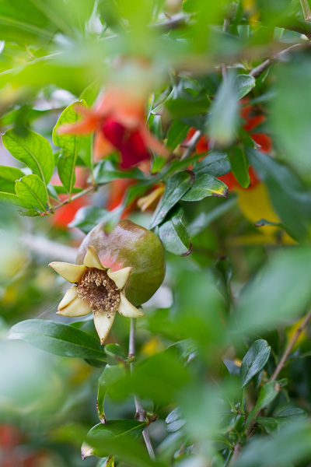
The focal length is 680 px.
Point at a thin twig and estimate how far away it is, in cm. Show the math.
Position in the image: (136, 398)
Edges: (131, 319), (150, 458)
Size in the image = sqrt((150 - 131)^2 + (458 - 319)^2) = 140 px
Physical size: about 6.8 cm
Distance = focal length * physical size / size in the image = 680 * 6.8 / 140 = 33.0 cm
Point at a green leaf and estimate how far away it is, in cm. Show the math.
Position in the image: (57, 338)
Edges: (12, 327), (104, 353)
Size in the image = sqrt((104 - 12)^2 + (353 - 327)^2) = 96 px
Physical size: about 4.6 cm
Distance = focal length * physical size / size in the image = 680 * 4.6 / 96 = 32.6 cm
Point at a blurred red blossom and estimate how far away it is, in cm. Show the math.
Position in the image: (254, 136)
Edges: (219, 179), (257, 114)
Size in the image = sqrt((257 - 219)^2 + (179 - 114)^2) = 75 px
Physical size: about 4.4 cm
Distance = focal length * physical size / size in the image = 680 * 4.4 / 75 = 39.9 cm
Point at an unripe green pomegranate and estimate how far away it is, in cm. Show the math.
Position in the image: (129, 255)
Edges: (96, 226), (160, 284)
Size in the image = sqrt((160 - 96)^2 + (284 - 226)^2) = 86 px
Physical size: about 4.1 cm
Distance = focal length * physical size / size in the image = 680 * 4.1 / 86 = 32.4 cm
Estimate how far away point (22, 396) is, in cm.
21.6
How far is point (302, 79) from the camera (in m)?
0.22
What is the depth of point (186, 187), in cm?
33.0
